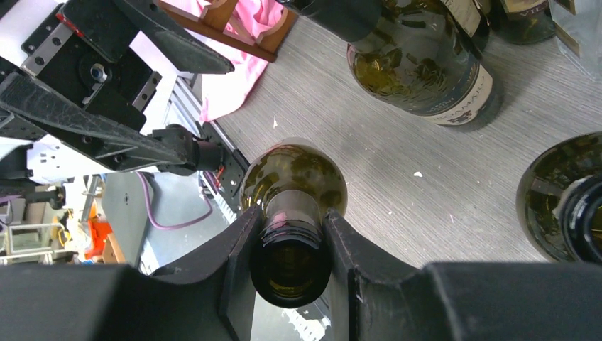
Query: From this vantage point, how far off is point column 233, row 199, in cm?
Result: 63.5 cm.
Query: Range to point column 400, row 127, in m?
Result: 0.405 m.
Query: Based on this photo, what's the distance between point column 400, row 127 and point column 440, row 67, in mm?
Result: 209 mm.
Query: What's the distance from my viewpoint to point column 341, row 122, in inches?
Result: 18.4 in.
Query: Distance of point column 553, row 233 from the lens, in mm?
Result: 145 mm.
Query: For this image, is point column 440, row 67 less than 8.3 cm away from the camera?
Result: No.
